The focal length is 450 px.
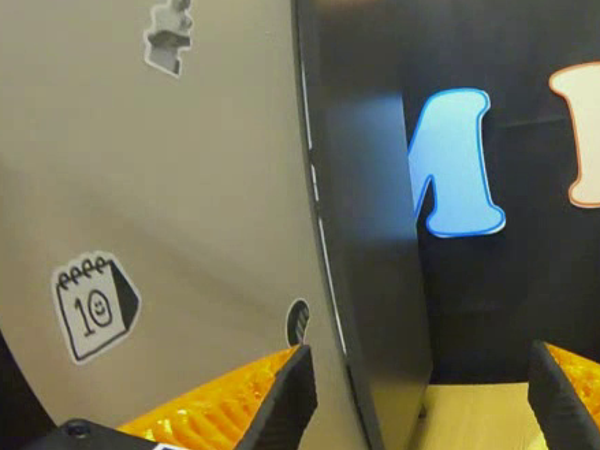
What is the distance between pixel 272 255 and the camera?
293mm

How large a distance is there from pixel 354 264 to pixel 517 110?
0.56 meters

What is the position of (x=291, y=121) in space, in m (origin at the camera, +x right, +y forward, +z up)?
(-0.008, 0.318, 0.086)

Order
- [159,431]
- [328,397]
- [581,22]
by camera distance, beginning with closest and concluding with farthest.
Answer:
[159,431], [328,397], [581,22]

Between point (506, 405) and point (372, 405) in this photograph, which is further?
point (506, 405)

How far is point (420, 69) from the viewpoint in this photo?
0.77m

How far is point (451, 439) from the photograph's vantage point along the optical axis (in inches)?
23.73

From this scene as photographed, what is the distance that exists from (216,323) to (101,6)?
0.19m

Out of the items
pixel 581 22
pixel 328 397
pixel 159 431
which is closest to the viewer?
pixel 159 431

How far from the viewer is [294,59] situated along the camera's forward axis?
12.59 inches

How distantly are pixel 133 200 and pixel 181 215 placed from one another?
33 millimetres

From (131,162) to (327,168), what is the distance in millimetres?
179

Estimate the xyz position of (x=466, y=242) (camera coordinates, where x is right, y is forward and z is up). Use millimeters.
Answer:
(310, 783, -42)

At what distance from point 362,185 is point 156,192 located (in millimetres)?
238

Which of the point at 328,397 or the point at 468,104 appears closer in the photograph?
the point at 328,397

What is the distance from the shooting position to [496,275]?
0.77 metres

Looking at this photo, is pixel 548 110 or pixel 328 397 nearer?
pixel 328 397

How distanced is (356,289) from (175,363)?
197 millimetres

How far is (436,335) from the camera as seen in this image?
0.83 m

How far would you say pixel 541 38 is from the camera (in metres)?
0.68

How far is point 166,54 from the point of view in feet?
0.67

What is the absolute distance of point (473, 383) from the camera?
82.4 cm

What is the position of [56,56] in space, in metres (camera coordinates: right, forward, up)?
(-0.104, 0.147, 0.069)
